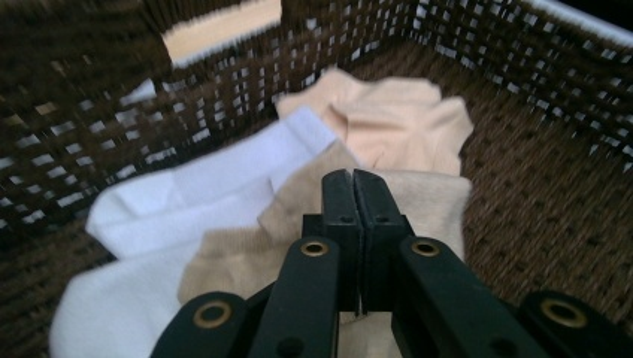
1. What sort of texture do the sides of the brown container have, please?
An open weave with small gaps
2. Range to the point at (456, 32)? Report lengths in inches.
10.8 inches
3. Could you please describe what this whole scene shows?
A dark gripper is held over a brown woven basket. Inside the basket are soft items that look like socks, in white, beige and pale peach.
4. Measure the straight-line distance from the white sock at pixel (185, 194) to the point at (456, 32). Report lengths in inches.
9.9 inches
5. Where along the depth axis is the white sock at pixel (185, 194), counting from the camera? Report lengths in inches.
7.6 inches
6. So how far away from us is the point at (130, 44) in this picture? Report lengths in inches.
6.1 inches
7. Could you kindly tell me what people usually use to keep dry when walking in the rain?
An umbrella or a raincoat
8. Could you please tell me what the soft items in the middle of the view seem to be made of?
Soft knitted fabric
